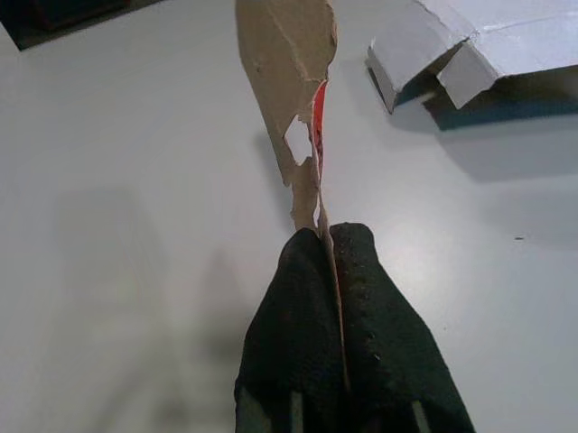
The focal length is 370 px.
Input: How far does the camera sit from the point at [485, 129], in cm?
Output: The point at [485, 129] appears at a camera distance of 24.1 cm.
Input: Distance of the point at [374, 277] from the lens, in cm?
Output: The point at [374, 277] lies at roughly 7.1 cm from the camera.
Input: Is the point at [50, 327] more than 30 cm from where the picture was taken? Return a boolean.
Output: false
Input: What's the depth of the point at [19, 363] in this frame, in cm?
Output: The camera is separated from the point at [19, 363] by 16.2 cm.
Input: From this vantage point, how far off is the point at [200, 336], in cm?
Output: From the lens, the point at [200, 336] is about 16.4 cm away.
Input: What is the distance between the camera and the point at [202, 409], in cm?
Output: The estimated depth of the point at [202, 409] from the camera is 14.2 cm.
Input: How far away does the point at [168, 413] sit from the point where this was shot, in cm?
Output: The photo places the point at [168, 413] at a depth of 14.2 cm.
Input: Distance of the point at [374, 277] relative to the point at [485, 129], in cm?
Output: Between the point at [485, 129] and the point at [374, 277], the distance is 21.5 cm.
